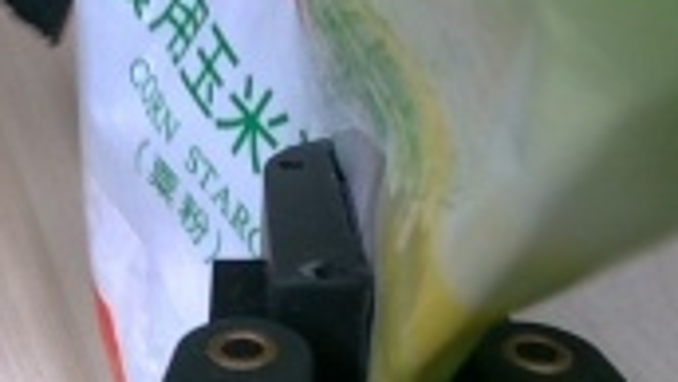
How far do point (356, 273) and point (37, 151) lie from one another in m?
0.192

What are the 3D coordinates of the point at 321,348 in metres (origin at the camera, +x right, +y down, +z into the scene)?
(-0.002, 0.014, 0.079)

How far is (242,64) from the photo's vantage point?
124 mm

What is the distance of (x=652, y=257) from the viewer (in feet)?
0.708

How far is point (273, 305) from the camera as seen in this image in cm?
7.8

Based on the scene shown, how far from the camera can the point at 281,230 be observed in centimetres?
8.7

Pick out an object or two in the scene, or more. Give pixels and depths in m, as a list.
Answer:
- bag (206, 45): 0.128 m

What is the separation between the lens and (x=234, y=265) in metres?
0.090

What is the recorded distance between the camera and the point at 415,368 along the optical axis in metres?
0.076

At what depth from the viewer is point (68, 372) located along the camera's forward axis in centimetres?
21.4

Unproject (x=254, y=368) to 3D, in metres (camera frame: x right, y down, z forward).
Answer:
(-0.007, 0.014, 0.068)

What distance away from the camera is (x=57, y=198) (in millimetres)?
239
